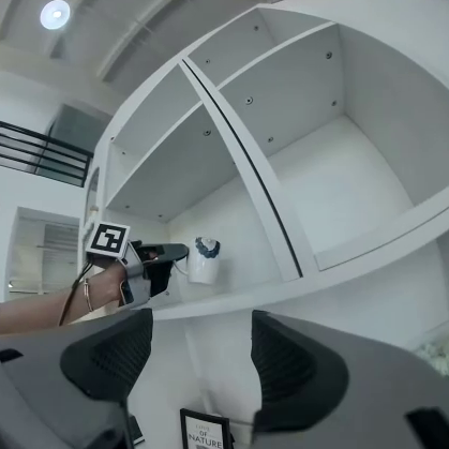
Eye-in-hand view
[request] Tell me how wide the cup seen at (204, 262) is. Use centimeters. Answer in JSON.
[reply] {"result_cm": 6.7}
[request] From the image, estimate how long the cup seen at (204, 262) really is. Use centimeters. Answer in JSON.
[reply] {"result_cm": 9.5}
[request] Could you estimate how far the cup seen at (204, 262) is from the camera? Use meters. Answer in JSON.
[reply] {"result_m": 0.323}
